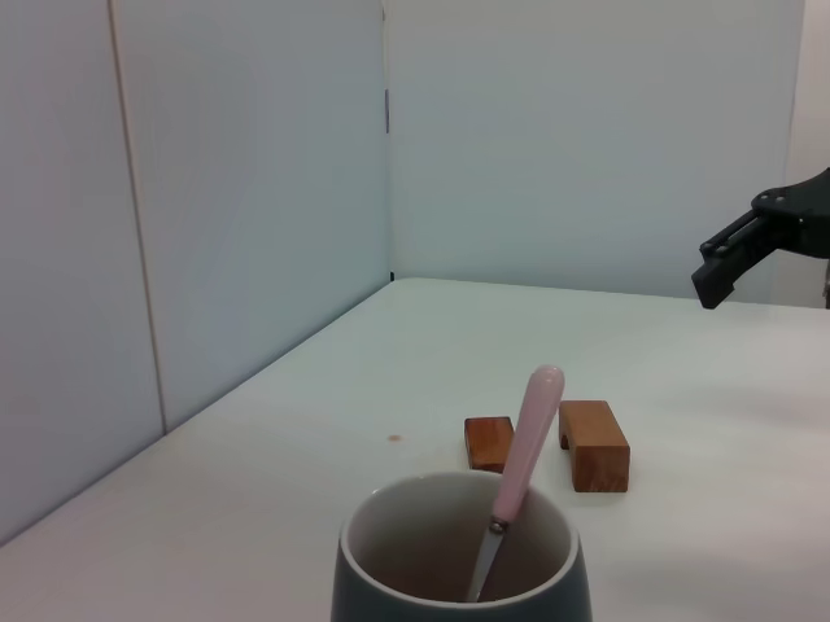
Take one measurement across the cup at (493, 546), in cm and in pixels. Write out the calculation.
Real size ≈ 7.5 cm
Edges: (339, 546), (580, 546)
Apparent size = 580 - 339 = 241 px
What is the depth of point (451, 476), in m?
0.28
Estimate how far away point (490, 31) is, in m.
0.75
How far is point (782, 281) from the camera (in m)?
0.81
